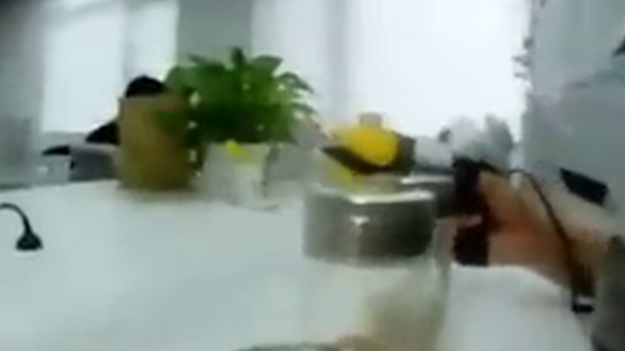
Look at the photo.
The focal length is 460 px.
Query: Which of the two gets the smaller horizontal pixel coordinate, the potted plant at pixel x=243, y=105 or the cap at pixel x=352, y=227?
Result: the potted plant
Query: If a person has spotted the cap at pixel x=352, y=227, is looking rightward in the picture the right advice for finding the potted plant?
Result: no
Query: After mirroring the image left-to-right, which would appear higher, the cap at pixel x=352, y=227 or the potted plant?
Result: the potted plant
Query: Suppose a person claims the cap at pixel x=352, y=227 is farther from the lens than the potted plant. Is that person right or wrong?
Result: wrong
